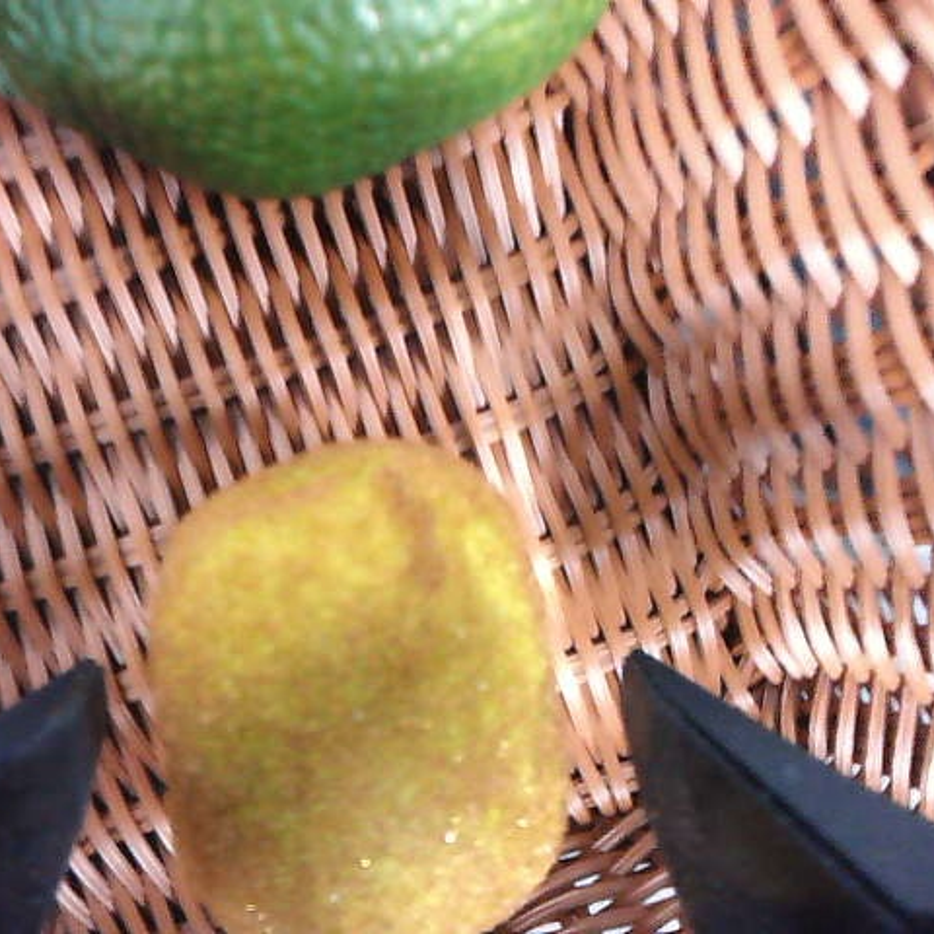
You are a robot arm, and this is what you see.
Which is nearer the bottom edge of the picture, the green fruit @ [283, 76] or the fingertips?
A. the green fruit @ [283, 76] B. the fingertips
B
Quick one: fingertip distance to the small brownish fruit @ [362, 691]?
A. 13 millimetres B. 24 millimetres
B
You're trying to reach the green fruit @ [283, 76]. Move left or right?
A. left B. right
A
